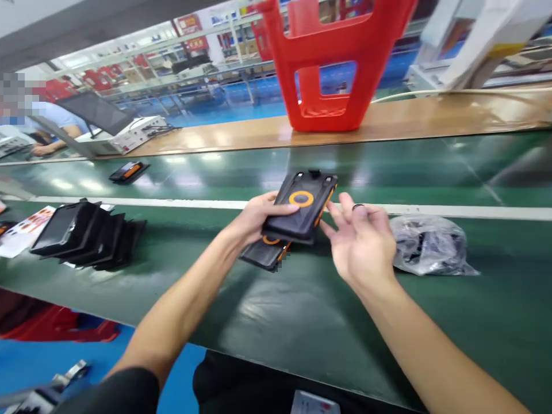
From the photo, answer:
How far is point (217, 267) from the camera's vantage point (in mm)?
283

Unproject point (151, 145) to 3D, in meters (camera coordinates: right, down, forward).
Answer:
(-0.807, -0.528, 1.091)

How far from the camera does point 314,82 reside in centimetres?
86.8

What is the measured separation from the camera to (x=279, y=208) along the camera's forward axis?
0.966 feet

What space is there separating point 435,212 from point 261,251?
1.372 ft

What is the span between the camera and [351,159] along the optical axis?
0.857 metres

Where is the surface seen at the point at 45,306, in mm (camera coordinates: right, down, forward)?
(-961, 556, 647)

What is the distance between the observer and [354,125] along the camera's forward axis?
0.748 meters

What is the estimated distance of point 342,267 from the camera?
0.264 meters

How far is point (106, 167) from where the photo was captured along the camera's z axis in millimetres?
1166

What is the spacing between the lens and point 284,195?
0.335 meters

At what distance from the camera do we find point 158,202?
2.018 feet

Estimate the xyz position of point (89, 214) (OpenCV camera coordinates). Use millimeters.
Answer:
(-476, 27, 411)
